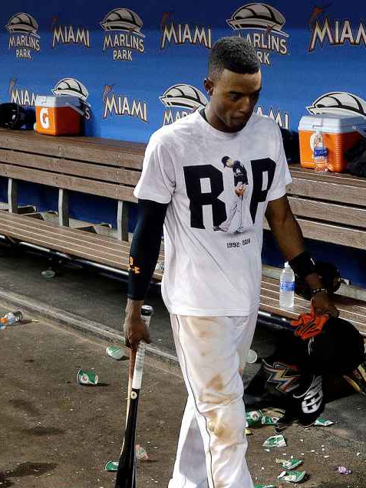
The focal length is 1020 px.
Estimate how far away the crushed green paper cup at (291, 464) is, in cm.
518.8
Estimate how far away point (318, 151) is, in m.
6.789
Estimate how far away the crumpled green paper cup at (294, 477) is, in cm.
501.2
